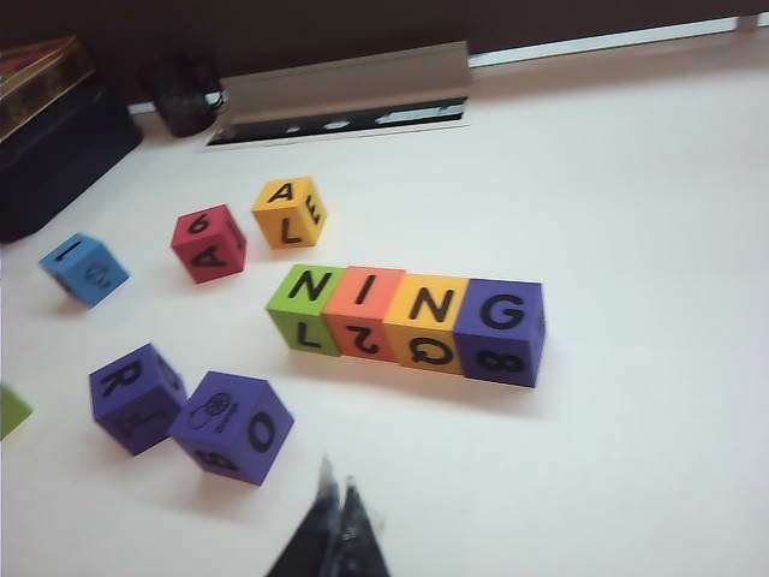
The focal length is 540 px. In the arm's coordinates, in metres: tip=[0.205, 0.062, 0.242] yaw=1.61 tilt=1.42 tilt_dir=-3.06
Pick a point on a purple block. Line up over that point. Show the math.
Purple block: pixel (500, 321)
Spot straight below the gripper: below the image
Offset right in the image ≈ 0.034 m
Offset up in the image ≈ 0.211 m
Image right, in the arm's axes = (cos(yaw), sin(yaw)) = (cos(1.61), sin(1.61)) = (-0.039, 0.999)
Image up, in the arm's axes = (-sin(yaw), cos(yaw)) = (-0.999, -0.039)
Move = offset right * image right + offset up * image up = 0.034 * (-0.039, 0.999) + 0.211 * (-0.999, -0.039) = (-0.212, 0.026) m
Target = tip + move = (0.205, 0.062) + (-0.212, 0.026) = (-0.007, 0.088) m
Length of the move = sqrt((-0.212)^2 + 0.026^2) = 0.214 m
Lined up before the move (within 0.02 m)? 0.214 >= 0.02, so no
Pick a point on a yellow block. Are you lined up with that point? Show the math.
Yellow block: pixel (425, 305)
Spot straight below the gripper: below the image
Offset right in the image ≈ -0.015 m
Offset up in the image ≈ 0.238 m
Image right, in the arm's axes = (cos(yaw), sin(yaw)) = (cos(1.61), sin(1.61)) = (-0.039, 0.999)
Image up, in the arm's axes = (-sin(yaw), cos(yaw)) = (-0.999, -0.039)
Move = offset right * image right + offset up * image up = -0.015 * (-0.039, 0.999) + 0.238 * (-0.999, -0.039) = (-0.237, -0.024) m
Target = tip + move = (0.205, 0.062) + (-0.237, -0.024) = (-0.032, 0.038) m
Length of the move = sqrt((-0.237)^2 + (-0.024)^2) = 0.238 m
Lined up (within 0.02 m)? 0.238 >= 0.02, so no
